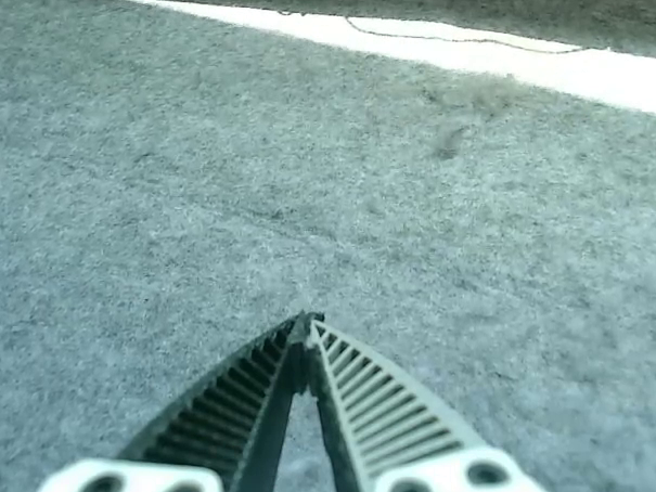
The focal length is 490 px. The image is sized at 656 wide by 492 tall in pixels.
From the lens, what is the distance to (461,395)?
0.184m

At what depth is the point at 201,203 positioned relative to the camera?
248mm

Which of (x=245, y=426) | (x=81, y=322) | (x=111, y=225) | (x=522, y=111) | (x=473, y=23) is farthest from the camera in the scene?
(x=473, y=23)

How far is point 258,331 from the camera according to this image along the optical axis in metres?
0.205

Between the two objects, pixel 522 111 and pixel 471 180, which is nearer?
pixel 471 180

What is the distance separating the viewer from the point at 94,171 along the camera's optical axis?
10.49 inches

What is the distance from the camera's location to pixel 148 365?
20.0cm

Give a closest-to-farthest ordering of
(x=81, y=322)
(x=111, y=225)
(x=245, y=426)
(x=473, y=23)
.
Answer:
(x=245, y=426)
(x=81, y=322)
(x=111, y=225)
(x=473, y=23)

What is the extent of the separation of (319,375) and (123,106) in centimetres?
24.8

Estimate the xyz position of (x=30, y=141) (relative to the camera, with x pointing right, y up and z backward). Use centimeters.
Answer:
(-17.2, 6.0, -28.5)

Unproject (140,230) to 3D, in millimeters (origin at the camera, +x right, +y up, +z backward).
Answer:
(-92, 8, -241)

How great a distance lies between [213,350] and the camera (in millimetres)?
202

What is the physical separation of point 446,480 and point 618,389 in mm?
144

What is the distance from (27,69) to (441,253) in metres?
0.298

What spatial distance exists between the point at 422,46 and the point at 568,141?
113 mm

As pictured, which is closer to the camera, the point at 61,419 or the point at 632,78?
the point at 61,419

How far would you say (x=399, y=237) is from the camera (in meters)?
0.227

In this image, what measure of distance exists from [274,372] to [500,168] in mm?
183

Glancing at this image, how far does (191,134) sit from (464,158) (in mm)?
151

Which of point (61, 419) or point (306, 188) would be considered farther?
point (306, 188)

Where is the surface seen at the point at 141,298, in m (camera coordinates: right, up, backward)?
(-0.083, -0.023, -0.218)

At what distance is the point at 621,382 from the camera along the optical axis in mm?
182

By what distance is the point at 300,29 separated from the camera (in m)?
0.332
